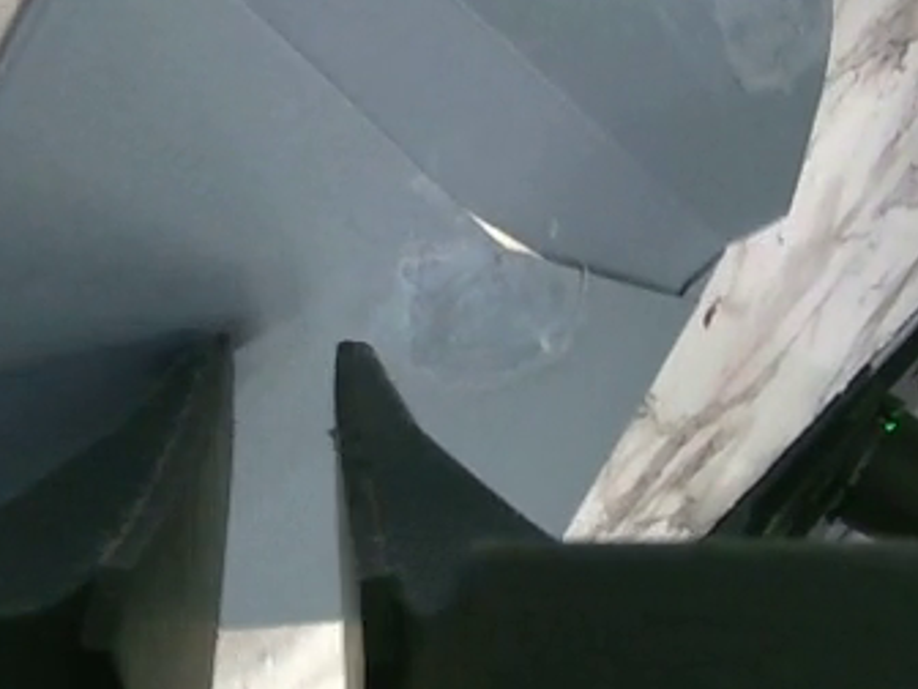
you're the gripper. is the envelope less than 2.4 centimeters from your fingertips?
No.
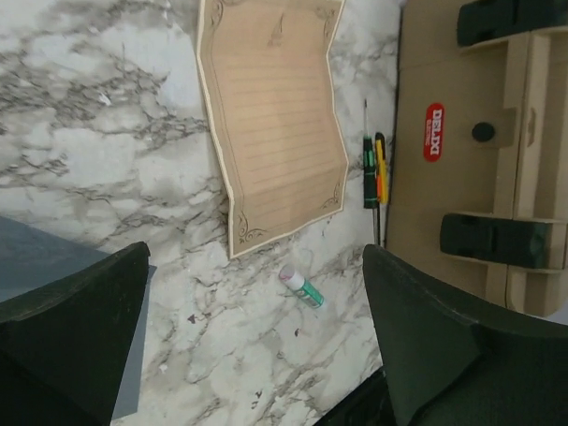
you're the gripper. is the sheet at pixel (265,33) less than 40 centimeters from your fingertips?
Yes.
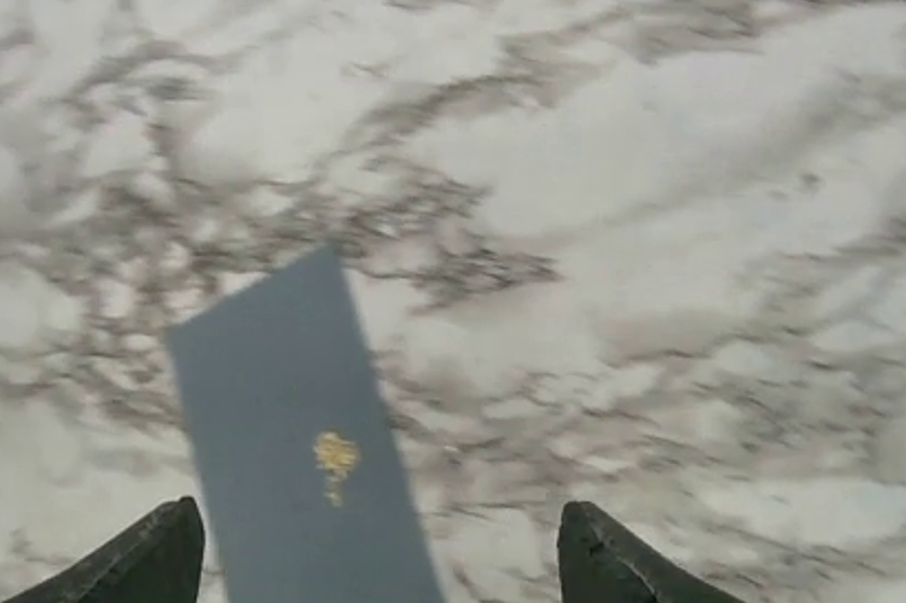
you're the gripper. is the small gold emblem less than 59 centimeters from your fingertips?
Yes.
